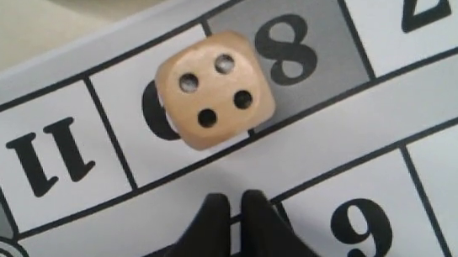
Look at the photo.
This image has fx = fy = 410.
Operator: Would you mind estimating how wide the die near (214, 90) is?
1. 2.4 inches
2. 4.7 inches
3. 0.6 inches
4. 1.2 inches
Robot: 4
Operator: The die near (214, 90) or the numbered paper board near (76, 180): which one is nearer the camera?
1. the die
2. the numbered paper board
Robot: 1
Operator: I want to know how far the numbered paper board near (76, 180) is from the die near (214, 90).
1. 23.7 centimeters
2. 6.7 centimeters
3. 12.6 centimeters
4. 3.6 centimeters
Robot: 2
